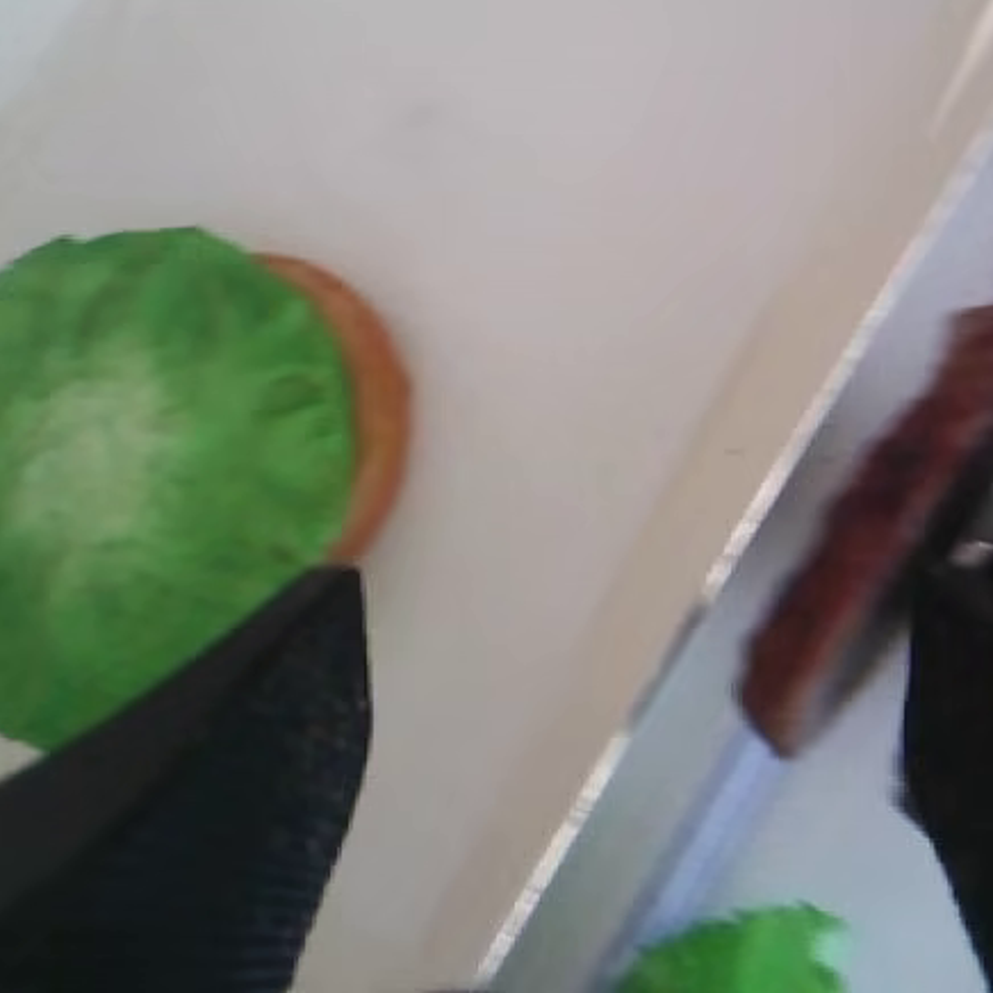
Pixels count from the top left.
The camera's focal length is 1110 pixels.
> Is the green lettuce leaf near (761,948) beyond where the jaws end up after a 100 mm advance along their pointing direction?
no
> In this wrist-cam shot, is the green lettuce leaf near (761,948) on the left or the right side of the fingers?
right
